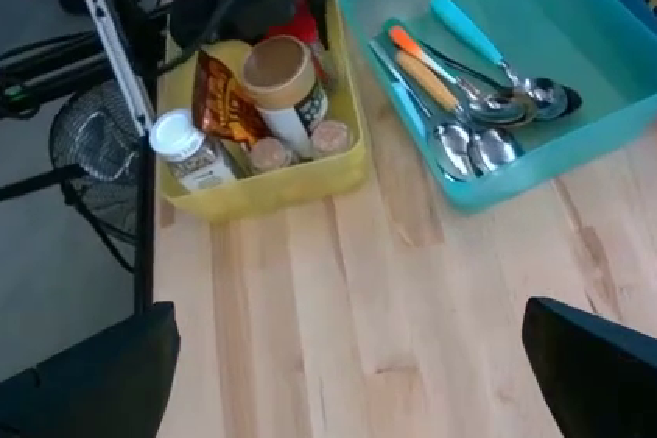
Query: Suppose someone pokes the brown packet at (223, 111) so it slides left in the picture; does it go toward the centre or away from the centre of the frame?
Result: Away from the centre.
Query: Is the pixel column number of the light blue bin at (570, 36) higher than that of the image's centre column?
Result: Yes.
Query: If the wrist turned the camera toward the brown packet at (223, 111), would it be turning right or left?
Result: Left.
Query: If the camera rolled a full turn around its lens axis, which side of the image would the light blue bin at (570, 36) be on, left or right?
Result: Right.
